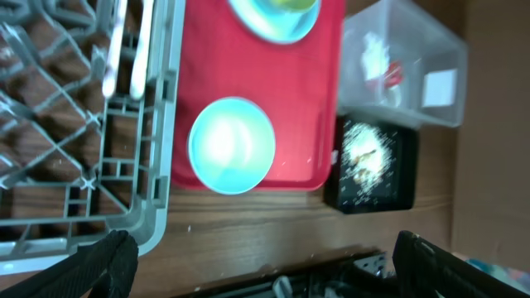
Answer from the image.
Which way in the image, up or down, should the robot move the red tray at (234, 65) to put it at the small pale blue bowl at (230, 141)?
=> down
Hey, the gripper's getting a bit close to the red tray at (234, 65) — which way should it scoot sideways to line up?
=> left
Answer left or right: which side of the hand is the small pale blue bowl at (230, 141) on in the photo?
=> left
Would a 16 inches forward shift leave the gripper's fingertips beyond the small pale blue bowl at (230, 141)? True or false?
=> true
